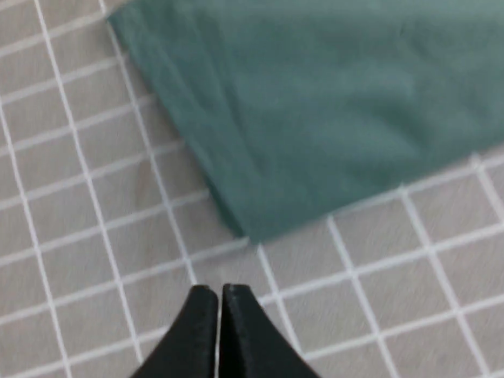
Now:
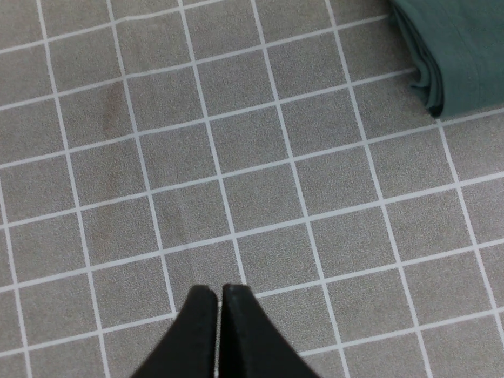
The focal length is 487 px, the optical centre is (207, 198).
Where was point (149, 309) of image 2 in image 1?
hidden
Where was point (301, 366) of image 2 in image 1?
on the gripper
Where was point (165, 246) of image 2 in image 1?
hidden
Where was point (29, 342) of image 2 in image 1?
out of view
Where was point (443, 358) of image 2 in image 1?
out of view
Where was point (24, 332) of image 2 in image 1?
out of view
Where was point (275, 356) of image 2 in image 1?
on the gripper
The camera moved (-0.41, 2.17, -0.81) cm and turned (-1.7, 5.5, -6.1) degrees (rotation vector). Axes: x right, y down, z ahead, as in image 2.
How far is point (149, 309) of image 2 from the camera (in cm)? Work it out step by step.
Same point in image 1: hidden, so can't triangulate
Depth by eye ≈ 30.7 cm
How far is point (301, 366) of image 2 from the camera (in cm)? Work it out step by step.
Same point in image 1: it moves with the camera, so can't triangulate
Depth by eye ≈ 8.0 cm
